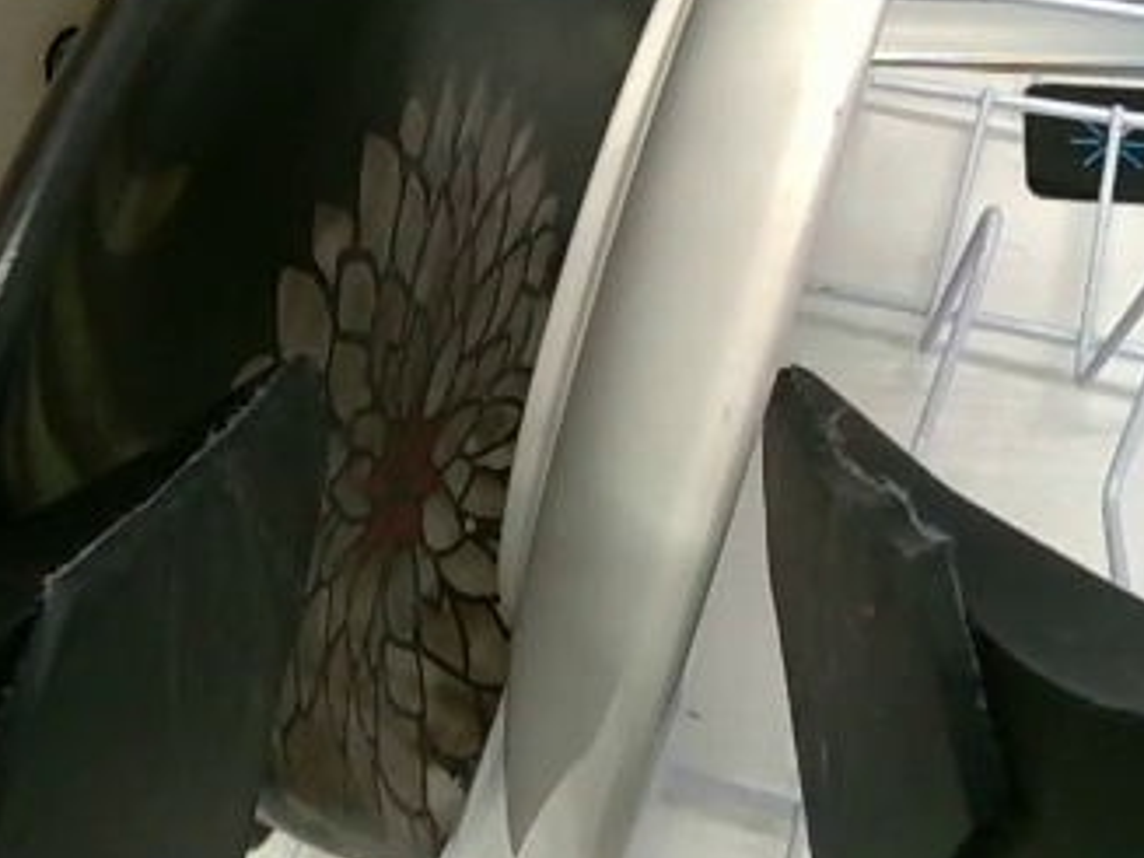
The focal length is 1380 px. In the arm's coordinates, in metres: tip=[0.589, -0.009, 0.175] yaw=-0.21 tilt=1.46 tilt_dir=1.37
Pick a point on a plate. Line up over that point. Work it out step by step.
Plate: at (690, 306)
Where the gripper would land: (636, 738)
Gap right in the image ≈ 0.017 m
Gap up in the image ≈ -0.004 m
Image right, in the arm's axes = (cos(yaw), sin(yaw)) = (cos(-0.21), sin(-0.21)) = (0.978, -0.208)
Image up, in the arm's axes = (-sin(yaw), cos(yaw)) = (0.208, 0.978)
Move = gap right × image right + gap up × image up = 0.017 × (0.978, -0.208) + (-0.004) × (0.208, 0.978) = (0.016, -0.007) m
Target = tip + move = (0.589, -0.009) + (0.016, -0.007) = (0.605, -0.016) m
Length of the move = √(0.016² + (-0.007)²) = 0.017 m
Lined up already (within 0.02 m)? 0.017 < 0.02, so yes
